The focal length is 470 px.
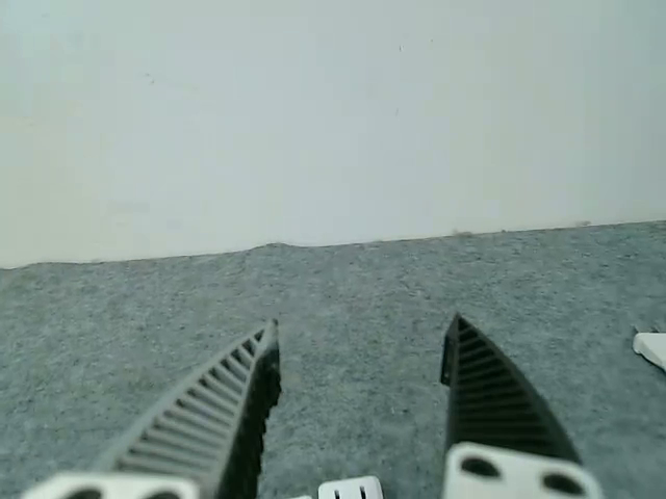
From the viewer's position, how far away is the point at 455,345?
115mm

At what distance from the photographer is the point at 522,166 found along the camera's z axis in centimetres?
42.6

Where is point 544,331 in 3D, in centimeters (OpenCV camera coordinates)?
(14.8, 5.6, 32.7)

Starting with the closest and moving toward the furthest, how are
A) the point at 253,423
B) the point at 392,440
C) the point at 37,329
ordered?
the point at 253,423
the point at 392,440
the point at 37,329

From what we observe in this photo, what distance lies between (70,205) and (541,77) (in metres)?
0.439

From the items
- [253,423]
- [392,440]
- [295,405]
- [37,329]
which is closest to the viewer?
[253,423]

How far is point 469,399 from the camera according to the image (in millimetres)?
94

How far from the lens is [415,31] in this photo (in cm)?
37.1

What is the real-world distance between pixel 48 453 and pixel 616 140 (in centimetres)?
48.9

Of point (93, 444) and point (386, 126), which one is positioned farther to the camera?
point (386, 126)

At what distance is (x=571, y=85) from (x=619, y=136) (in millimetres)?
68

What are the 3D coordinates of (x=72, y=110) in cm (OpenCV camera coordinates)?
(-22.1, -12.0, 40.4)

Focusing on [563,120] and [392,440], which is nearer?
[392,440]

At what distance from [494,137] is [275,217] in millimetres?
213

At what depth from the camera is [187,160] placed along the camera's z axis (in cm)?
42.7

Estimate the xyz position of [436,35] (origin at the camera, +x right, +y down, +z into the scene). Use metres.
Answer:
(0.083, -0.169, 0.372)

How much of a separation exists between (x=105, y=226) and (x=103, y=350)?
0.155m

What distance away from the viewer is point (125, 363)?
0.338 metres

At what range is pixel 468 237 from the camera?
45.5 cm

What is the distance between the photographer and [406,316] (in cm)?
35.6

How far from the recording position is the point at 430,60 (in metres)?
0.381

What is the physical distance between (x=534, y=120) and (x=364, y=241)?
0.608 feet

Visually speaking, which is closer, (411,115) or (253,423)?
(253,423)
